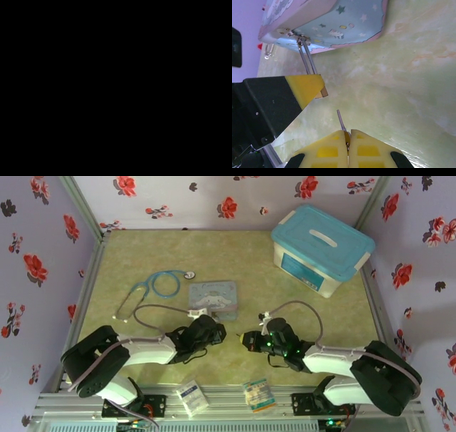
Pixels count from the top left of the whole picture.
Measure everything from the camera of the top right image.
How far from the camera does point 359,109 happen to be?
0.508 feet

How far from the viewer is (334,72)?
0.640 ft

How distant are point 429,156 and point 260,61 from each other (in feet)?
2.015

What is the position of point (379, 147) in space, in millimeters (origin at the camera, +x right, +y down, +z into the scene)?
(17, 31, 66)

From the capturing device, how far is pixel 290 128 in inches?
10.89

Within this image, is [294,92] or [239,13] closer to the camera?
[294,92]

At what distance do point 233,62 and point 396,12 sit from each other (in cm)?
18.2

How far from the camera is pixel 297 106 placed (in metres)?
0.124

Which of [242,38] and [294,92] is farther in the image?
[242,38]

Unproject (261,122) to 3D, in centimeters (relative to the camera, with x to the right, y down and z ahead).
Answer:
(-7.5, 3.4, 12.0)

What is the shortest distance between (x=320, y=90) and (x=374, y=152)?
0.101m

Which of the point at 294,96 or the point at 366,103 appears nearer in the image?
the point at 294,96

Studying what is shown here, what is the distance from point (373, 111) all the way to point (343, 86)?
0.055m

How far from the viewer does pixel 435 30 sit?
0.109m

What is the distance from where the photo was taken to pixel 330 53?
0.679ft

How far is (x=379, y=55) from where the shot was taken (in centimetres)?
14.5

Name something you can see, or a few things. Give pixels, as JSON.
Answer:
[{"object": "key", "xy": [341, 120]}]

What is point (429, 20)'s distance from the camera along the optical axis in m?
0.113
